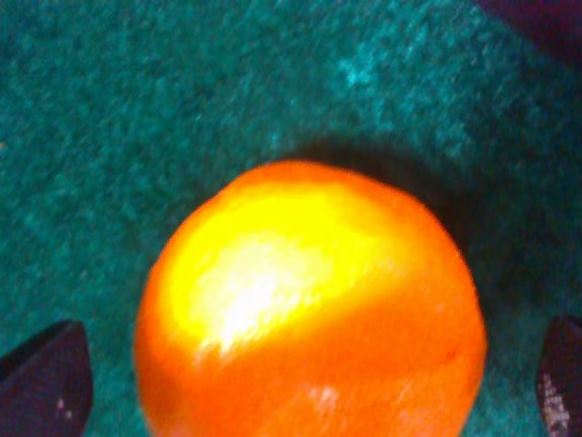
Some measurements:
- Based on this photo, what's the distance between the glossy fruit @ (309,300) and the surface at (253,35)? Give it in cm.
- 7.8 cm
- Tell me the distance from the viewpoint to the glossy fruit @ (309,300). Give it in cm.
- 10.1 cm
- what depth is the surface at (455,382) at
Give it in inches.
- 4.3 in
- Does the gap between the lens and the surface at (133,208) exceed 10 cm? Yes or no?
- yes
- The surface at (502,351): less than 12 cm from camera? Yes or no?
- no
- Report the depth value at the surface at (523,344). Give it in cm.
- 16.6 cm
